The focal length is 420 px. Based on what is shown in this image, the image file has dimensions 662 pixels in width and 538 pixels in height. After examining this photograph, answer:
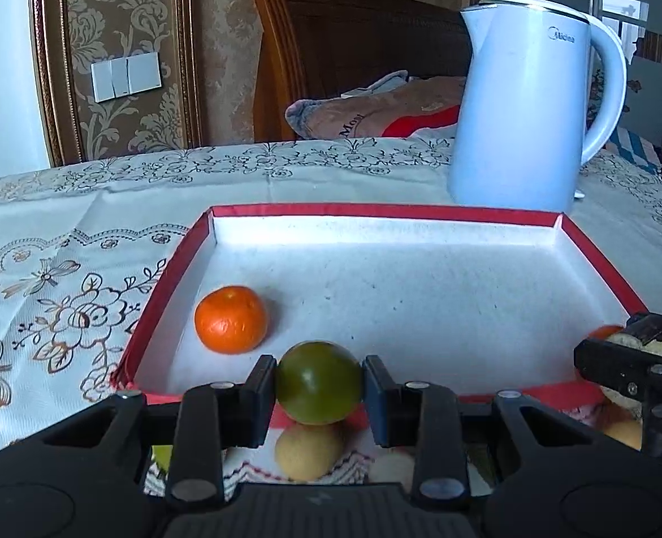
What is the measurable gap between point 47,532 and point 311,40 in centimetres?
131.6

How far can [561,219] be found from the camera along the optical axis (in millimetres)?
338

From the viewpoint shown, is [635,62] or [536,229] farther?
[635,62]

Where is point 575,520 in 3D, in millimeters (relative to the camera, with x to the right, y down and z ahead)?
(37, 38, 48)

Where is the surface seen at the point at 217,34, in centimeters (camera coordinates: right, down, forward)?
(-30.6, -64.0, 99.9)

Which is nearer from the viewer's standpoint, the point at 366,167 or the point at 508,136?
the point at 508,136

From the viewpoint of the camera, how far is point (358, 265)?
0.322 m

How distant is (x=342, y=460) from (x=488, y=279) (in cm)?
18.7

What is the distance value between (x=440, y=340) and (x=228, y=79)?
1.075 metres

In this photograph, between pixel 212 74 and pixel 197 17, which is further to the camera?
pixel 212 74

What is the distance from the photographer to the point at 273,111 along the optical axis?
115.0cm

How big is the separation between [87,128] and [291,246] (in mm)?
710

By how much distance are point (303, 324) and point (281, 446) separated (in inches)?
4.12

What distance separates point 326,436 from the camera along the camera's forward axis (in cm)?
17.2

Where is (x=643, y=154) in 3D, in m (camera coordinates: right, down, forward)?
(1.364, -0.491, 1.420)

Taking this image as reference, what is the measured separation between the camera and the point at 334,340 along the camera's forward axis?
10.07 inches

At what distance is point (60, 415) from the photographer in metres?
0.191

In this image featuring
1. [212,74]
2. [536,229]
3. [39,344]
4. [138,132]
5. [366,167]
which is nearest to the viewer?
[39,344]

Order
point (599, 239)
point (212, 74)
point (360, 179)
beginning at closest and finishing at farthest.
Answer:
point (599, 239) → point (360, 179) → point (212, 74)

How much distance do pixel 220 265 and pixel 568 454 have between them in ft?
0.945

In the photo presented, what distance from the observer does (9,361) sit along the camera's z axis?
21.6 centimetres

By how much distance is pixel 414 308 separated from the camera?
0.280 metres

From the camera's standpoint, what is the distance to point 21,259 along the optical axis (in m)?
0.324
